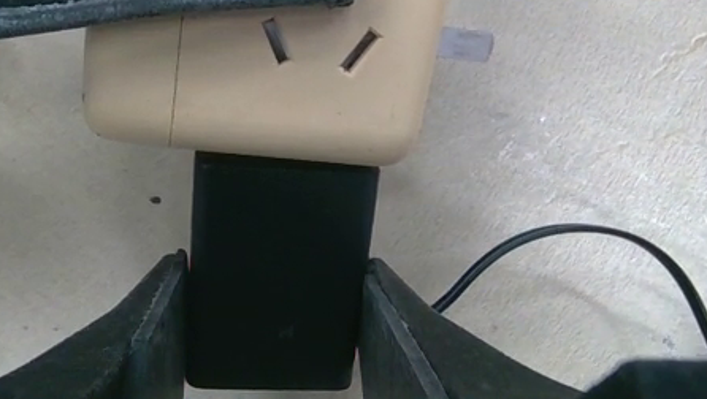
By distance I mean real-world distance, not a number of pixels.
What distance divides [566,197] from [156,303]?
120 millimetres

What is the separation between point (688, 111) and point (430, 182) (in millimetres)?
73

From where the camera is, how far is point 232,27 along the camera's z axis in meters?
0.102

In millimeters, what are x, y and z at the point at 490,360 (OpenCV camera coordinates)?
(17, 21, 93)

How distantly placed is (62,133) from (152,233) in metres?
0.044

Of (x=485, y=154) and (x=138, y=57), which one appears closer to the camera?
(x=138, y=57)

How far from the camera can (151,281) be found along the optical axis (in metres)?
0.128

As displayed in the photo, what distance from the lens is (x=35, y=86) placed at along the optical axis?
8.03 inches

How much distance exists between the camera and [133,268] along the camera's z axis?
190mm

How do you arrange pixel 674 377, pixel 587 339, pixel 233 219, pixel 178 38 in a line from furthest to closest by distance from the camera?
pixel 587 339
pixel 233 219
pixel 178 38
pixel 674 377

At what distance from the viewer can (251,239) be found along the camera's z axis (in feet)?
0.410

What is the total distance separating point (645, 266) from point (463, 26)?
8.2 cm

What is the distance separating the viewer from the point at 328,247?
0.421ft

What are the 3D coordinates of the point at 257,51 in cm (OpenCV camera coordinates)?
(-1.5, -2.3, 10.4)

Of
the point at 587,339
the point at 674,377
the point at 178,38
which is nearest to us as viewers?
the point at 674,377

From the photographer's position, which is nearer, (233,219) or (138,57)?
(138,57)

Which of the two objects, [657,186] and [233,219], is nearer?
[233,219]

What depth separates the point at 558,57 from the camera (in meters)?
0.201

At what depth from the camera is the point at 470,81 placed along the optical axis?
20.0cm

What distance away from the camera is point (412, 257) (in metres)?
0.189

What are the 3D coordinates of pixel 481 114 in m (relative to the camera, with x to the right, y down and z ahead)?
(0.035, -0.024, 0.198)

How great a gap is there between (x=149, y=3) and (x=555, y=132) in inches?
5.34
